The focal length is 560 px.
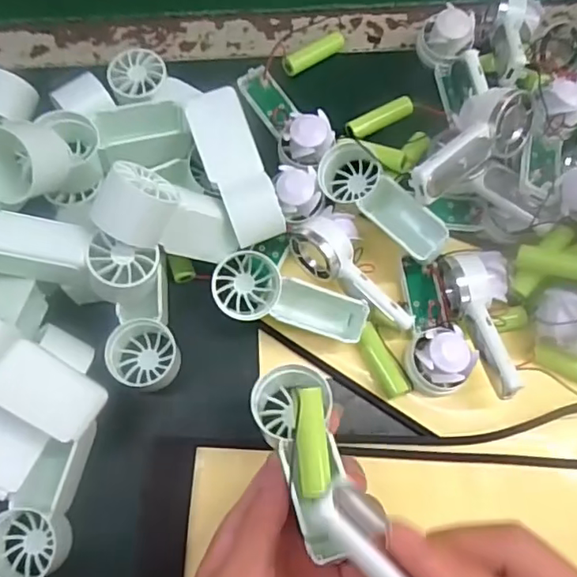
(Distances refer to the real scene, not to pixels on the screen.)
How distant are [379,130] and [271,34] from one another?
0.120 metres

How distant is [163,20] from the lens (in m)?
0.440

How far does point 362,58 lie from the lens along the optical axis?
0.433 metres

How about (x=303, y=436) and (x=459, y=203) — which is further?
(x=459, y=203)

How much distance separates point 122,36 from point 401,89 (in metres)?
0.219

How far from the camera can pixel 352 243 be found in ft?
1.180

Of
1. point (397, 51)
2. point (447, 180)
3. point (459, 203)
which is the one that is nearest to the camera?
point (447, 180)

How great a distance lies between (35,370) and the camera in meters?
0.287

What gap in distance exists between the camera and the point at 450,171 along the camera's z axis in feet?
1.077

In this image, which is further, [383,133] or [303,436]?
[383,133]

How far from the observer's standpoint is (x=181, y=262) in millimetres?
365

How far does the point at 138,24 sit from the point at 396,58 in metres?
0.202

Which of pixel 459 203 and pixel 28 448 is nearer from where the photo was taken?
pixel 28 448

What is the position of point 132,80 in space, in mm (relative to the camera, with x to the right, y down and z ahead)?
(-106, -142, 380)

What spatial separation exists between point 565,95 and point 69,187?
310 mm

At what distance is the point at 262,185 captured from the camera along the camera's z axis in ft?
1.111

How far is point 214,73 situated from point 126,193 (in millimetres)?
186

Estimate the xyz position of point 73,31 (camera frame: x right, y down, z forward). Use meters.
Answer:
(-0.165, -0.198, 0.429)

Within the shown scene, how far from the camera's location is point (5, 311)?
308mm

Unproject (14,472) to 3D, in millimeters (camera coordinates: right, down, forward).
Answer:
(-146, 98, 297)

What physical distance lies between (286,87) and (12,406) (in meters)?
0.285

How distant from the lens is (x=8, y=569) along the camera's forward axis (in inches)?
12.41

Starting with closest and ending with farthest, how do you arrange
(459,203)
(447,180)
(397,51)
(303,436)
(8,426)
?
(303,436), (8,426), (447,180), (459,203), (397,51)
